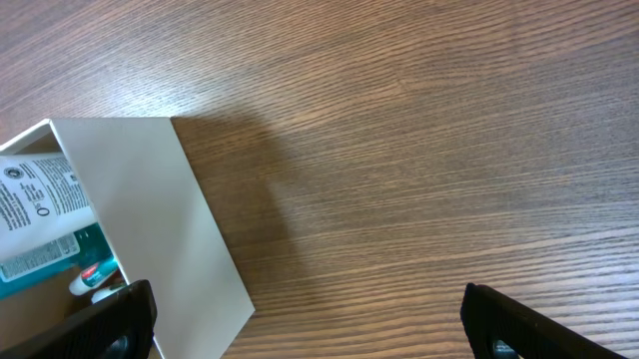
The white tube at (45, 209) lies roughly 18.0 cm from the fingertips.
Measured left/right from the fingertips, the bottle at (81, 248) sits 19.8 cm to the left.
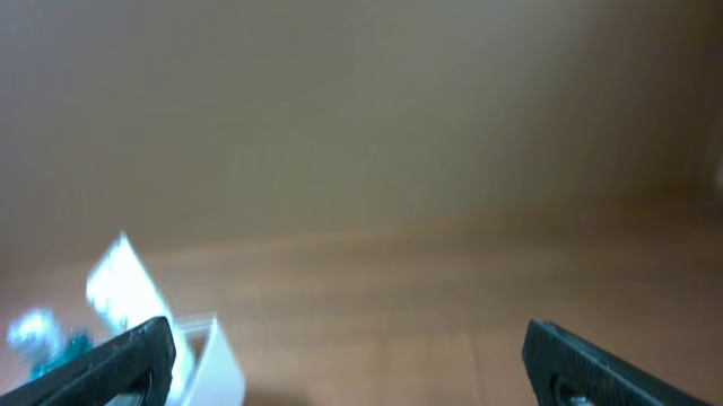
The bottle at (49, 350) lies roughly 34.4 cm from the fingertips.
